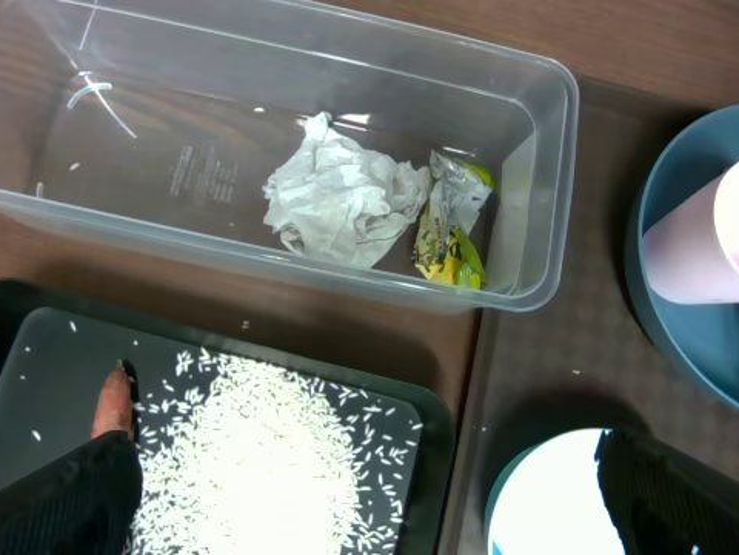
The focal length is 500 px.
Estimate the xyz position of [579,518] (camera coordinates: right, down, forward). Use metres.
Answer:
(0.125, 0.144, 0.297)

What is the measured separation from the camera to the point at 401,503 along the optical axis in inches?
11.44

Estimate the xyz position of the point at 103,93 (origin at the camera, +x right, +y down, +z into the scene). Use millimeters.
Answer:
(-178, -123, 331)

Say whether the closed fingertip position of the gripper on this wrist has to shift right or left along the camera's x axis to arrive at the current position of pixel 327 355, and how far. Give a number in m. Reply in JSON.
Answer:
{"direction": "left", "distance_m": 0.024}

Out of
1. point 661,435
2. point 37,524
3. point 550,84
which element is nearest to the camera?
point 37,524

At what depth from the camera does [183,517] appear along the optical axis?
279 mm

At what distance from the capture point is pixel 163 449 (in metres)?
0.286

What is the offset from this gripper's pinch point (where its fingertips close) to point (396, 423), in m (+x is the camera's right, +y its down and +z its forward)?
(0.018, 0.053, 0.205)

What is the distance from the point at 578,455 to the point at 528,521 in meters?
0.050

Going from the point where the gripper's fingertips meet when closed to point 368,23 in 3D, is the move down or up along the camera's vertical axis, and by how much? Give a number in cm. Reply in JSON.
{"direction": "up", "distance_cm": 16.1}

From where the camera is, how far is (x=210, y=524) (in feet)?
0.916

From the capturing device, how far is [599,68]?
370 mm

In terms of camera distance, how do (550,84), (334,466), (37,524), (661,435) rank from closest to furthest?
(37,524) → (550,84) → (334,466) → (661,435)

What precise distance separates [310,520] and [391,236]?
16.9 cm

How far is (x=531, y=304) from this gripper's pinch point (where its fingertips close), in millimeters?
152

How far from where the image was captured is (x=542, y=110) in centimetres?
27.0

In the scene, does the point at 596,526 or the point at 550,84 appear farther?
the point at 596,526

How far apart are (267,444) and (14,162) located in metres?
0.231

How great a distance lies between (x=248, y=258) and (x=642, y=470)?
173 millimetres

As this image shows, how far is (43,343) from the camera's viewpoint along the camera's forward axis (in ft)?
0.960

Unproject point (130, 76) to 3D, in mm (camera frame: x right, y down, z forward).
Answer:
(-160, -134, 331)

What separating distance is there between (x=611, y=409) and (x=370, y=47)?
259mm

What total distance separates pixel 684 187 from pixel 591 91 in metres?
0.093

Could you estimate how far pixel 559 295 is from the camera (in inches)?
12.83

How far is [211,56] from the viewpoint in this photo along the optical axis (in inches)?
11.75

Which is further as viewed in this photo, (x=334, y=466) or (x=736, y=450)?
(x=736, y=450)
